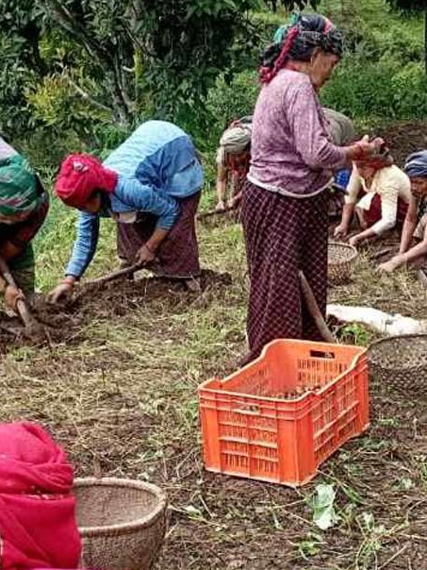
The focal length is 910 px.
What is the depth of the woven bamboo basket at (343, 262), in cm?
605.7
